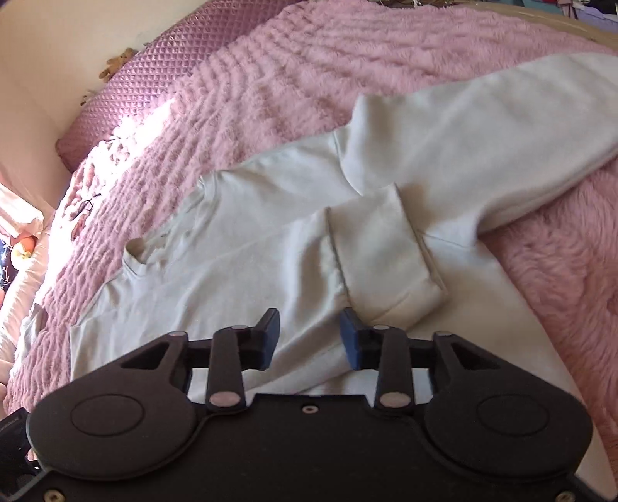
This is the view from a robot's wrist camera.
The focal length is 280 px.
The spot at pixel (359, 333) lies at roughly 10 centimeters from the camera.
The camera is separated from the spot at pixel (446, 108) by 21 centimeters.
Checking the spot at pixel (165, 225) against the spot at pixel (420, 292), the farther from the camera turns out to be the spot at pixel (165, 225).
